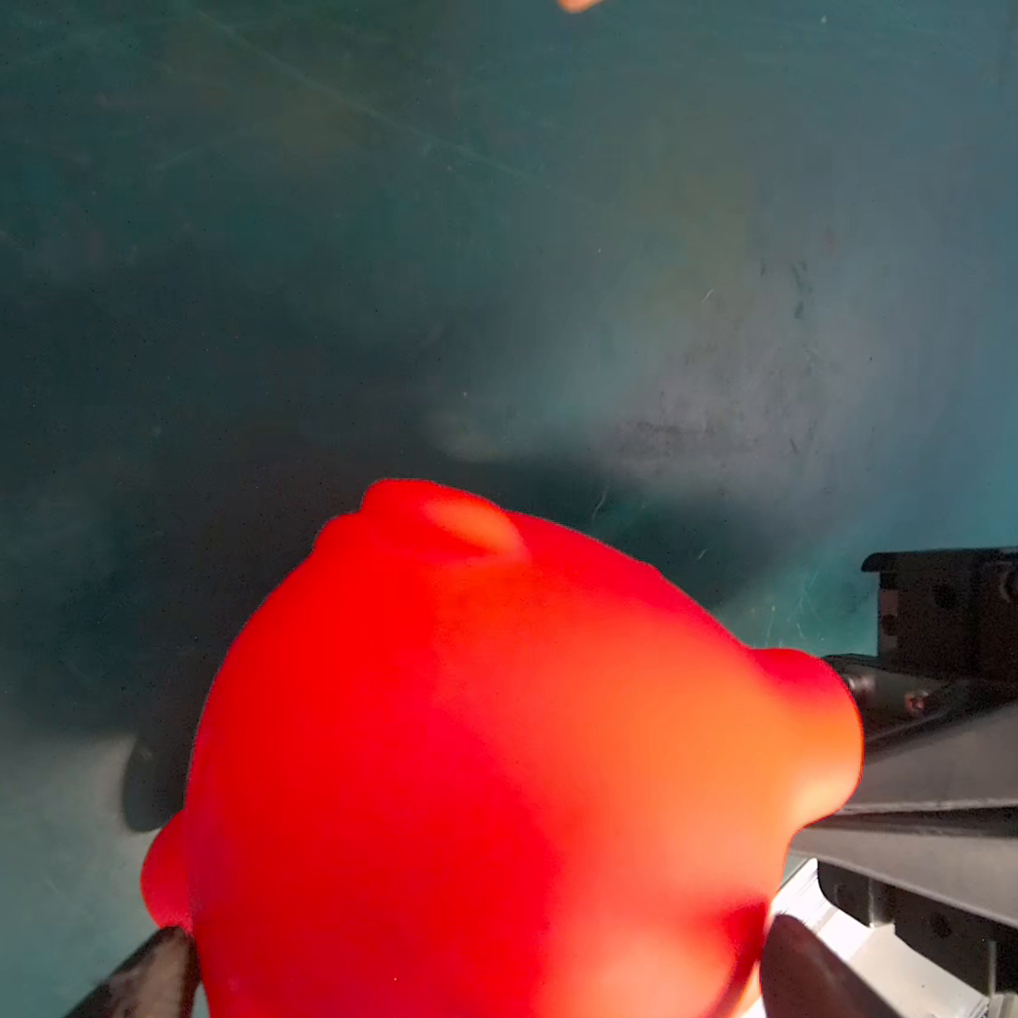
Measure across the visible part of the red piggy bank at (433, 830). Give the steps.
Actual size ≈ 9.4 cm
Opposite edges: (201, 719), (755, 985)
Size in the image = √((755 - 201)² + (985 - 719)²) = 615 px
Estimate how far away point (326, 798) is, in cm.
8.6
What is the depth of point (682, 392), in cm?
18.2
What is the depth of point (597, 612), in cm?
9.2
